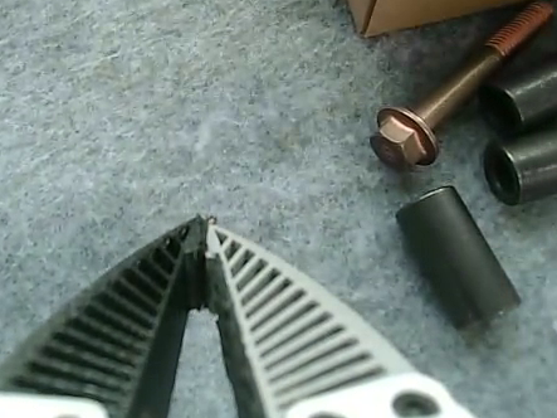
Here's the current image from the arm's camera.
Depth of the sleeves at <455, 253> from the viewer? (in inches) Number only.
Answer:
5.7
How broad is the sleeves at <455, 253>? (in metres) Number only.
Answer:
0.018
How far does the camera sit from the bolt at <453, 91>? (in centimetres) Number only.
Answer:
16.5
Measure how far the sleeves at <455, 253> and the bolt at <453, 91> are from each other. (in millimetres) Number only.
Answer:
48
